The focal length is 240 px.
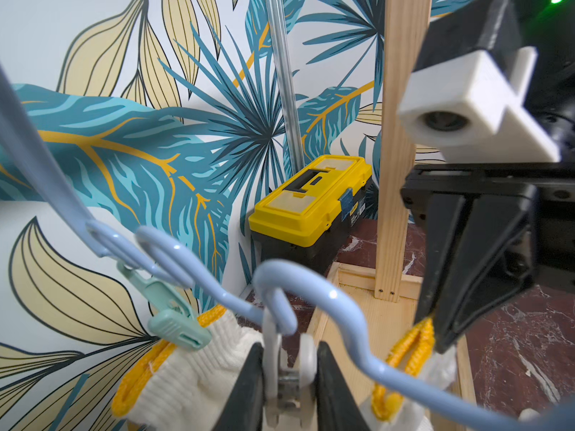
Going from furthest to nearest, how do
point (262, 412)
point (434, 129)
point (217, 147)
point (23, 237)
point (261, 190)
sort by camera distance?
point (261, 190) > point (217, 147) > point (23, 237) > point (434, 129) > point (262, 412)

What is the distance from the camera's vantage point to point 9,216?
0.26m

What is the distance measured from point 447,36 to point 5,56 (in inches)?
15.45

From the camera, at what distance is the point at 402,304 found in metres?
0.48

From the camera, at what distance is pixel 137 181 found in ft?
1.22

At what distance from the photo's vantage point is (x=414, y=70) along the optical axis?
10.9 centimetres

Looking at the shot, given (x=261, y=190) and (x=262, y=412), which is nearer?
(x=262, y=412)

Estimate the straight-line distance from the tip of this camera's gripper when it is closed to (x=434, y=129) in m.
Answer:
0.11

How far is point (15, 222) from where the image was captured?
26.1cm

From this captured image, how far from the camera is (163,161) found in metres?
0.41

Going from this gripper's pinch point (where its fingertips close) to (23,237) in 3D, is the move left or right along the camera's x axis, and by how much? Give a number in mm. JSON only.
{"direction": "left", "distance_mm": 290}

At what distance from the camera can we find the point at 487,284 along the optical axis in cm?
14.4

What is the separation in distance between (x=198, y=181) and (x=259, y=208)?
139 mm

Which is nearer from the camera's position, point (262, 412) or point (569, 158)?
point (262, 412)

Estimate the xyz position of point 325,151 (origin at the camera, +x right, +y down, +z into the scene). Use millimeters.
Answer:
(123, -190, 768)

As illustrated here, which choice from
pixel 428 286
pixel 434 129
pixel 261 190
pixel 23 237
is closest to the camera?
pixel 434 129

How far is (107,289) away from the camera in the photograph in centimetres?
34.5

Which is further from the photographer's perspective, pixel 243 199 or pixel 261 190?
pixel 261 190

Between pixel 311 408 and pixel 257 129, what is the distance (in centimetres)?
62.0

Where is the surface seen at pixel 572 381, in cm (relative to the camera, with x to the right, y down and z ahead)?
(41.0, 22.4, 34.3)

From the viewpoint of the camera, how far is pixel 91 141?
0.32 meters

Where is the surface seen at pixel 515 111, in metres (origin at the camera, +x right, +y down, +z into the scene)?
(0.097, -0.042, 0.101)

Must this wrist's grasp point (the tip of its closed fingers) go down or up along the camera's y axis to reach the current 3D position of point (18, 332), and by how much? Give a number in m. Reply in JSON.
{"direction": "down", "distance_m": 0.071}

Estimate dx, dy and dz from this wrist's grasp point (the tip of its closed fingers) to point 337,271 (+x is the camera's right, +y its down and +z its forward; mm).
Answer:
(110, 65, 434)

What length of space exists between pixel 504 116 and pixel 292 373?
13.2 cm

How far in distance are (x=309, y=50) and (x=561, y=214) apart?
0.67 metres

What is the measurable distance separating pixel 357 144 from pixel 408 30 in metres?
0.45
